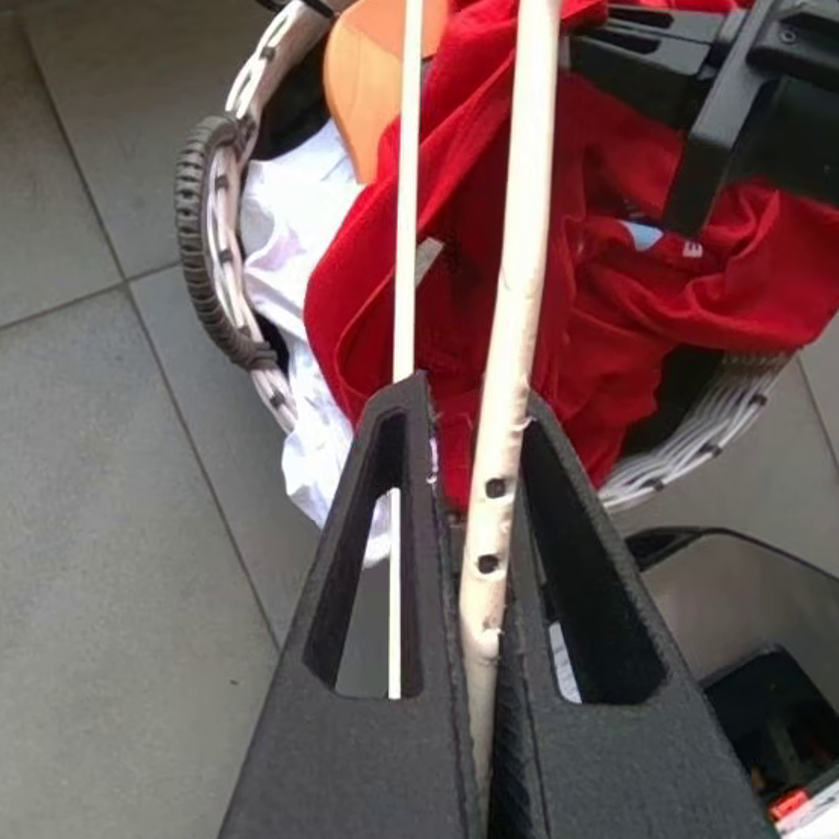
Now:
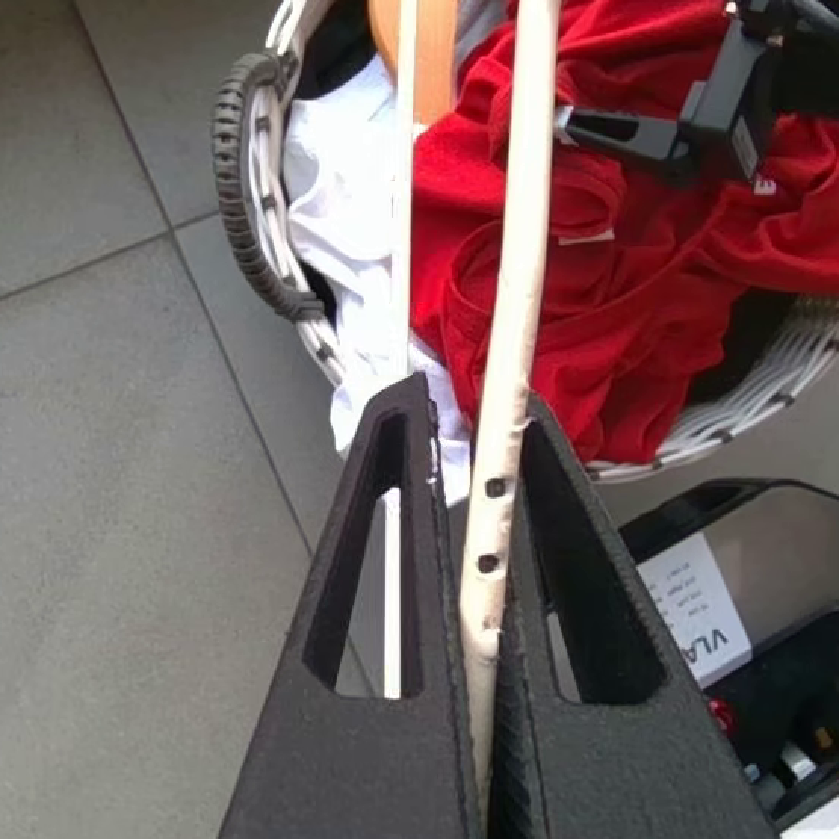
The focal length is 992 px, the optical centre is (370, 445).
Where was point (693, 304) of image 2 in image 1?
[626, 357]
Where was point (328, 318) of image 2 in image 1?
[281, 367]
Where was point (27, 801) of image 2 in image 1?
out of view
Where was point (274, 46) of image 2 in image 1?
[233, 109]
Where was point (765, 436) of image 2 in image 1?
[690, 491]
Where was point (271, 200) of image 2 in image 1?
[228, 254]
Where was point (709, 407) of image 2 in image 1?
[642, 457]
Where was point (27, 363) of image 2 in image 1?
out of view
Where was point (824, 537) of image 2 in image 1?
[753, 583]
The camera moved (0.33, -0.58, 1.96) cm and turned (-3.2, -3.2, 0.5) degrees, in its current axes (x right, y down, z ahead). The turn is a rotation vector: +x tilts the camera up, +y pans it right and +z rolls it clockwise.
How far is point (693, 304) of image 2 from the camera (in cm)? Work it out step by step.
Match in image 1: (626, 357)
Lens distortion: small
Corrected for the turn = (626, 357) rotated by (3.2, 3.2, -0.5) degrees = (687, 296)
Shift in y = 296 − 304 = -8 px, too small to triangulate
Estimated depth ≈ 52.1 cm
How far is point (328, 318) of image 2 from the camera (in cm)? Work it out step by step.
Match in image 1: (281, 367)
Lens distortion: small
Corrected for the turn = (281, 367) rotated by (3.2, 3.2, -0.5) degrees = (335, 312)
Shift in x = 335 − 328 = 7 px, too small to triangulate
Estimated depth ≈ 53.4 cm
